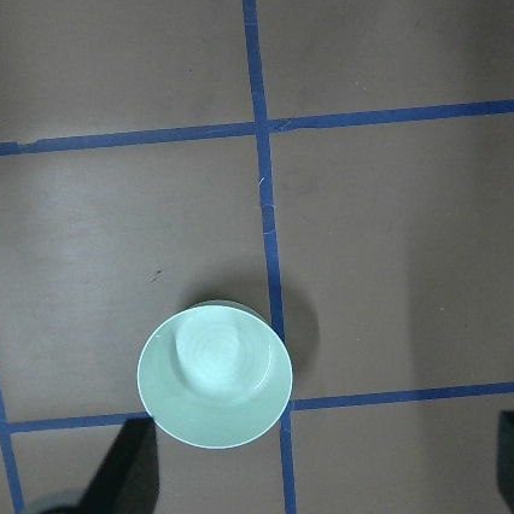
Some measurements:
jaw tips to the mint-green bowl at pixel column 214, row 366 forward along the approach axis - 30.7 centimetres
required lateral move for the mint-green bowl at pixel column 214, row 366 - left
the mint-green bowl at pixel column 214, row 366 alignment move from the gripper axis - left by 7.1 centimetres, down by 9.1 centimetres
